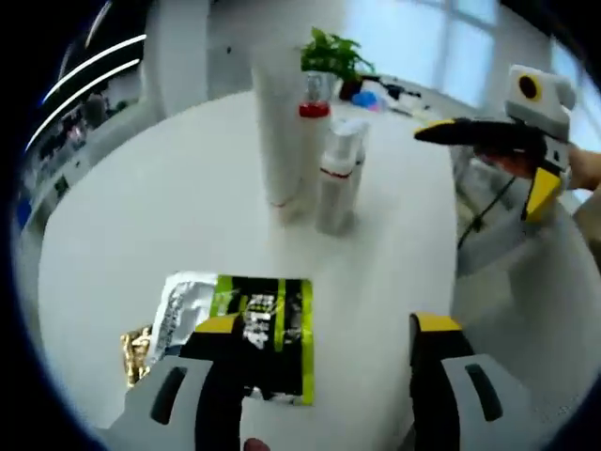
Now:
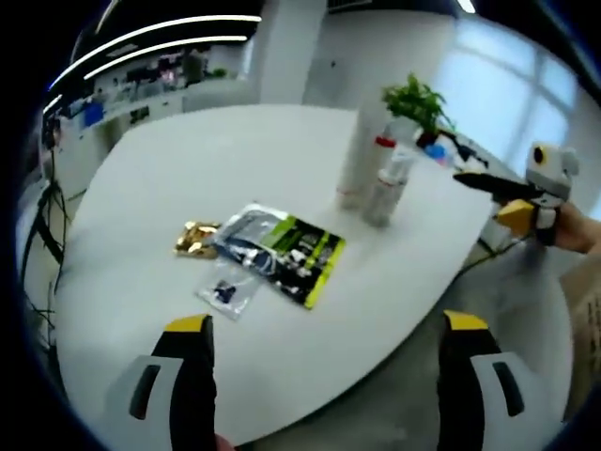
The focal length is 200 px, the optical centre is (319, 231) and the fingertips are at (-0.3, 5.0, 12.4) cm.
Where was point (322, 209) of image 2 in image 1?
[262, 241]
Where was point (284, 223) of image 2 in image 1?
[219, 291]
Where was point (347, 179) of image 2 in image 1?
[278, 185]
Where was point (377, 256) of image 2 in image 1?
[358, 279]
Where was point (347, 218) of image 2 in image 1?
[299, 235]
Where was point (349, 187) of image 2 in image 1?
[284, 195]
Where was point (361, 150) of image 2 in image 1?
[279, 135]
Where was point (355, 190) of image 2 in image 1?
[293, 194]
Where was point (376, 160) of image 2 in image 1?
[310, 139]
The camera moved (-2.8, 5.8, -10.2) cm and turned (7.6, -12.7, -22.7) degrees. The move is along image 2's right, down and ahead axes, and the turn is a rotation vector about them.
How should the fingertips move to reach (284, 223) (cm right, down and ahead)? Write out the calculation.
In image 1: (219, 291)
Lens distortion: large, but it has little effect on this depth
Corrected for the turn = (219, 291) rotated by (-7.6, 12.7, 22.7) degrees = (247, 280)
Disparity in y = 280 - 223 = 57 px
Pixels from centre = 280 - 231 = 49 px
Depth = (focal length · move down - pixels from centre · move ahead) / disparity = (200 · 5.8 - 49 · (-10.2)) / 57 = (1160 - (-499.8)) / 57 = 1659.8 / 57 = 29.1 cm
Right of the camera ≈ -5.3 cm
Down from the camera ≈ -1.2 cm
Offset = (right, down, depth) - fingertips = (-5.3, -1.2, 29.1) - (-0.3, 5.0, 12.4) = (-5.0, -6.2, 16.7) cm
Is that point where the fingertips would close? no
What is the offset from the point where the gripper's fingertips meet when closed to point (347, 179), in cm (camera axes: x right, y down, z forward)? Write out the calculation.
In image 1: (278, 185)
Lens distortion: small
Corrected for the turn = (278, 185) rotated by (-7.6, 12.7, 22.7) degrees = (337, 209)
Disparity in y = 209 - 179 = 30 px
Pixels from centre = 209 - 231 = -22 px
Depth = (focal length · move down - pixels from centre · move ahead) / disparity = (200 · 5.8 - (-22) · (-10.2)) / 30 = (1160 - 224.4) / 30 = 935.6 / 30 = 31.2 cm
Right of the camera ≈ 4.5 cm
Down from the camera ≈ -8.2 cm
Offset = (right, down, depth) - fingertips = (4.5, -8.2, 31.2) - (-0.3, 5.0, 12.4) = (4.8, -13.2, 18.8) cm
Is that point where the fingertips would close? no
